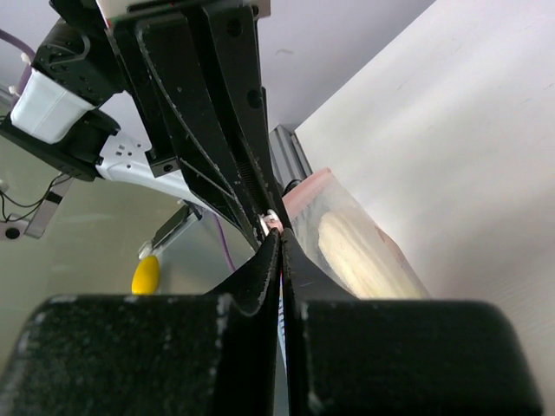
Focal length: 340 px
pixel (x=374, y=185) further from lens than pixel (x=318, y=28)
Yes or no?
No.

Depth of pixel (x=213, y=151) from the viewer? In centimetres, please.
Roughly 17.4 cm.

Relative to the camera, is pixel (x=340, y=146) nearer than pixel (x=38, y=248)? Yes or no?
Yes.

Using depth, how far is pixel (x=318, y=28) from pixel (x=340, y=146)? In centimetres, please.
Roughly 24.2 cm.

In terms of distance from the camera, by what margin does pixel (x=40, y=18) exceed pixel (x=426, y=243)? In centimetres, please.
Roughly 14.4 cm.

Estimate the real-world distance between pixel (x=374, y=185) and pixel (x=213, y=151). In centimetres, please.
Roughly 39.9 cm.

